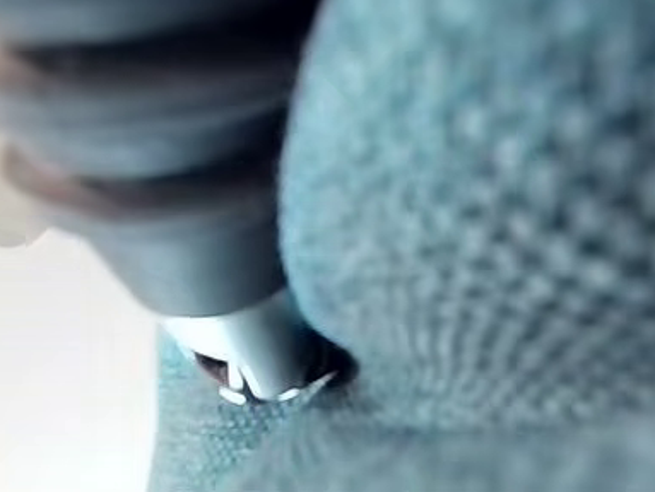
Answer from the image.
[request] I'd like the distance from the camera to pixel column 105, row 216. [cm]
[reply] 7.9 cm
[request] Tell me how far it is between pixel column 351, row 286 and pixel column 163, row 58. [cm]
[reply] 3.7 cm
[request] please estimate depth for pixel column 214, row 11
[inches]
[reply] 2.6 in
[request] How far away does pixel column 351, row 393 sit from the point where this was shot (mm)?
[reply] 86 mm
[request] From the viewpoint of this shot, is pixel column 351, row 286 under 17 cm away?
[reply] yep
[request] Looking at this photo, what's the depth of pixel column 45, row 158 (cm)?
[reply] 7.7 cm
